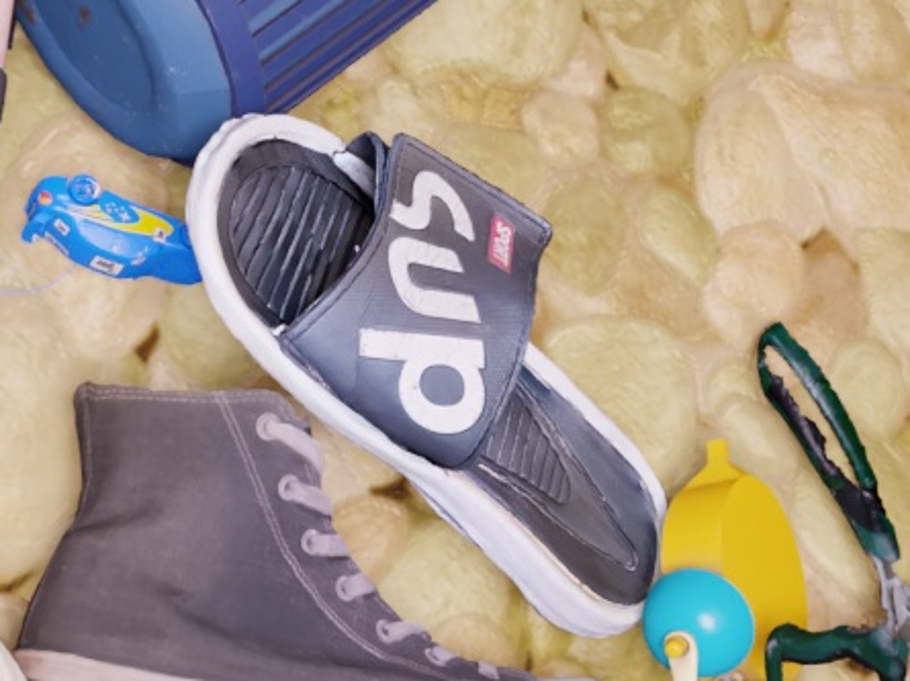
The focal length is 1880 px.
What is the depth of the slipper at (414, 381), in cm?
66.7
